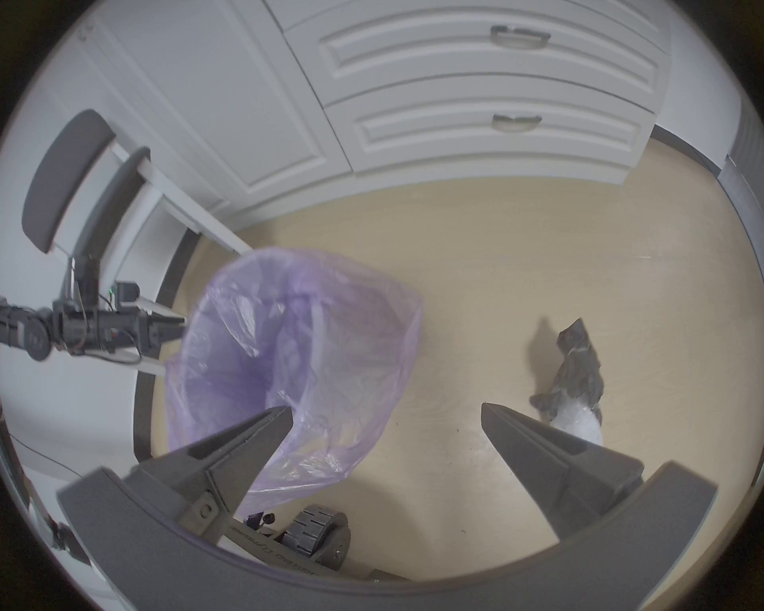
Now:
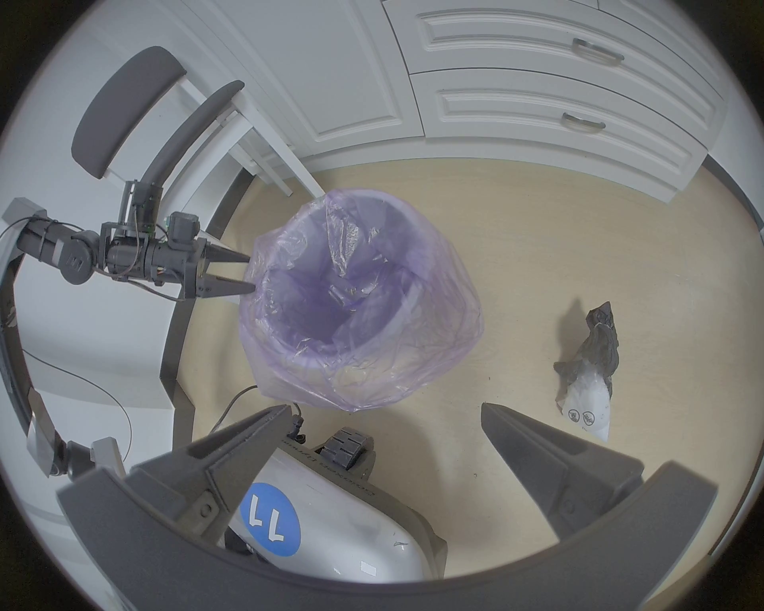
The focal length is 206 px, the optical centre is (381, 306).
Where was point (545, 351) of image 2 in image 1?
[517, 386]
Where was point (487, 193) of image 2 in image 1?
[426, 219]
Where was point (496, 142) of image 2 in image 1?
[427, 163]
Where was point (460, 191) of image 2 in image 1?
[396, 223]
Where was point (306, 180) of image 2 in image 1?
[230, 241]
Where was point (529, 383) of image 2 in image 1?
hidden
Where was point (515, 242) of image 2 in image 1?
[462, 269]
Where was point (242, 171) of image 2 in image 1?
[187, 230]
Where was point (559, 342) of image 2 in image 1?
[531, 372]
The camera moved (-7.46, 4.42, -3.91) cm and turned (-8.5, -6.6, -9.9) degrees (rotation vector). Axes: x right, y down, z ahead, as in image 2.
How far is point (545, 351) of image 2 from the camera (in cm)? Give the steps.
Same point in image 1: (517, 386)
Lens distortion: too large to triangulate
Estimated depth ≈ 32.0 cm
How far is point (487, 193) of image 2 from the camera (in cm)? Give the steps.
Same point in image 1: (426, 219)
Lens distortion: too large to triangulate
Estimated depth ≈ 44.9 cm
